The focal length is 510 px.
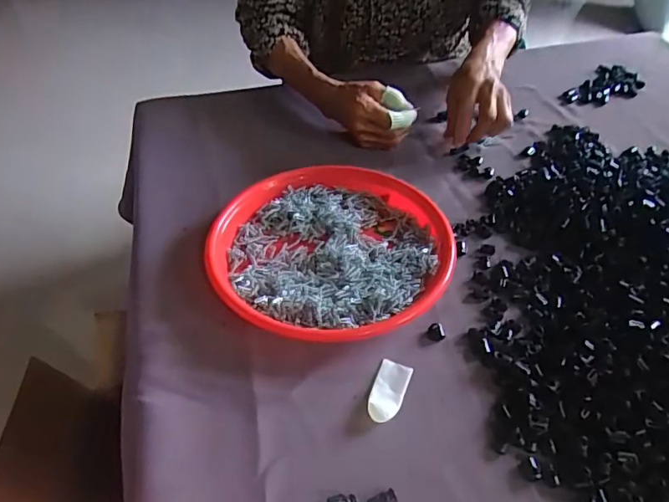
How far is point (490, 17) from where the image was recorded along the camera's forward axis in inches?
27.83

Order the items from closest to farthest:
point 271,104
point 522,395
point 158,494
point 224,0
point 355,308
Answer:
point 158,494 → point 522,395 → point 355,308 → point 271,104 → point 224,0

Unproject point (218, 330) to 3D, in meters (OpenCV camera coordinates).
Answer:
(-0.105, 0.072, 0.458)

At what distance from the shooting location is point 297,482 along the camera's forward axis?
1.175 ft

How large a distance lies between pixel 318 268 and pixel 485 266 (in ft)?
0.544

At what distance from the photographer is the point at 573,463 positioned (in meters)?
0.361

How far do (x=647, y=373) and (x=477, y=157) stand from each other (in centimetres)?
32.7

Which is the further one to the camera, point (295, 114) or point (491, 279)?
point (295, 114)

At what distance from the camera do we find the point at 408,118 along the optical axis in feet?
1.984

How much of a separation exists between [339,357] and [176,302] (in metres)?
0.166

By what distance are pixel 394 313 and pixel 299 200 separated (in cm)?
18.5

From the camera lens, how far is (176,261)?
0.515 metres

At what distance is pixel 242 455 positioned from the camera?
37.4cm

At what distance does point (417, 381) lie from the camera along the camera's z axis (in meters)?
0.418

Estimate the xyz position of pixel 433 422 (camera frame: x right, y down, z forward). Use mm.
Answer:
(77, 132, 392)

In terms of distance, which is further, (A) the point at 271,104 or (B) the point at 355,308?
(A) the point at 271,104

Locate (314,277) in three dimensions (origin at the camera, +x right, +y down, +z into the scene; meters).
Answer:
(-0.020, 0.025, 0.484)

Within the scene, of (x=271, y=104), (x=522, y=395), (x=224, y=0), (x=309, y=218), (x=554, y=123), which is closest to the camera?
(x=522, y=395)

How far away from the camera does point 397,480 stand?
1.180 feet

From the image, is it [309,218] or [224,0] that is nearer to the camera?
[309,218]

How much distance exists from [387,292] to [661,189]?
30.4cm

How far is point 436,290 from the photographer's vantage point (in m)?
0.453

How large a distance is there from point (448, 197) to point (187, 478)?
1.285 feet
